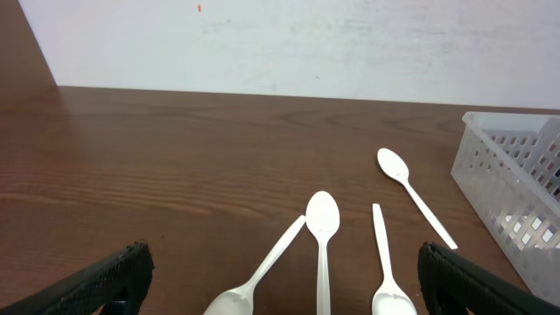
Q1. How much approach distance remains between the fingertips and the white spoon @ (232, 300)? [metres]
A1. 0.089

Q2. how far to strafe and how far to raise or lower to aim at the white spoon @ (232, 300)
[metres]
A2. left 0.041, then down 0.139

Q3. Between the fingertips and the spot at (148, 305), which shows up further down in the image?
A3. the spot at (148, 305)

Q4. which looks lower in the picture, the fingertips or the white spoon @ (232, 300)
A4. the white spoon @ (232, 300)

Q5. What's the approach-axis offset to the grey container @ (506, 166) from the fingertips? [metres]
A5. 0.175

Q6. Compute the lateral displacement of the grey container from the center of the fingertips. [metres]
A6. right 0.221

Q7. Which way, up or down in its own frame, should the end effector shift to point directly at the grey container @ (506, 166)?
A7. down

